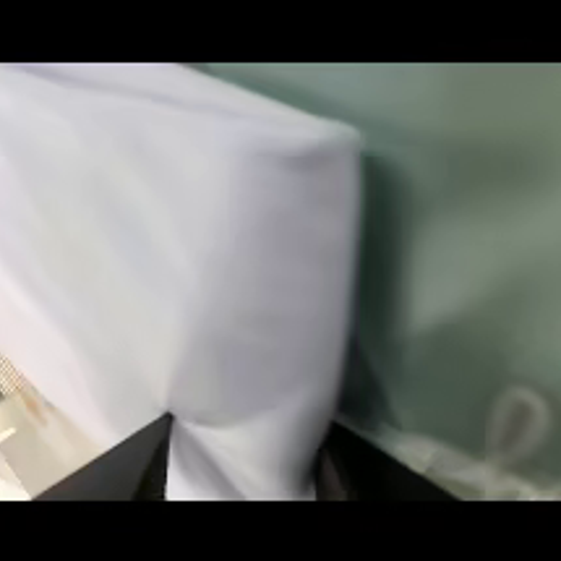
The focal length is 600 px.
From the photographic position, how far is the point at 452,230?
0.11 meters

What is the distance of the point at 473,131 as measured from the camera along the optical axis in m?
0.10

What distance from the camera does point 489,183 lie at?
0.10 metres

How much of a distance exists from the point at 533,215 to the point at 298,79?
49mm

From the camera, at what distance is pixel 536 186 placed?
0.10m

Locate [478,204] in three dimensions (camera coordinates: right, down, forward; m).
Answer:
(0.033, -0.013, 0.104)

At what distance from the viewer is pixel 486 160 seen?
9.9 centimetres

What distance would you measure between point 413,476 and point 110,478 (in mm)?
73

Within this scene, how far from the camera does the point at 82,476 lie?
0.14 metres

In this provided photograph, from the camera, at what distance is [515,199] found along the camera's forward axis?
99mm

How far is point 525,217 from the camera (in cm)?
9.9

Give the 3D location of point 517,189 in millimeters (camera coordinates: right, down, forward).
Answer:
(37, -14, 98)

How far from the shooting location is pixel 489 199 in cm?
10.2

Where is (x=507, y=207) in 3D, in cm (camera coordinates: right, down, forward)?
(3.7, -1.2, 10.1)
